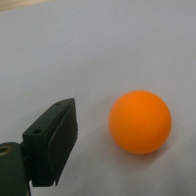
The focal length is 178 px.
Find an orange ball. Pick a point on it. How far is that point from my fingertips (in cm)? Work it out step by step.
Where the fingertips would meet: at (136, 109), depth: about 11.4 cm
Orange ball: at (139, 121), depth: about 10.0 cm
Ahead = object depth - fingertip depth = 10.0 - 11.4 = -1.4 cm
Right of the fingertips: about 0.1 cm
Down from the fingertips: about 0.6 cm
Total distance = sqrt(ahead^2 + right^2 + down^2) = sqrt((-1.4)^2 + 0.1^2 + 0.6^2) = 1.5 cm
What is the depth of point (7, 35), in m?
0.18
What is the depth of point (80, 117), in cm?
13.5
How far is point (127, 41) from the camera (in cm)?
18.5
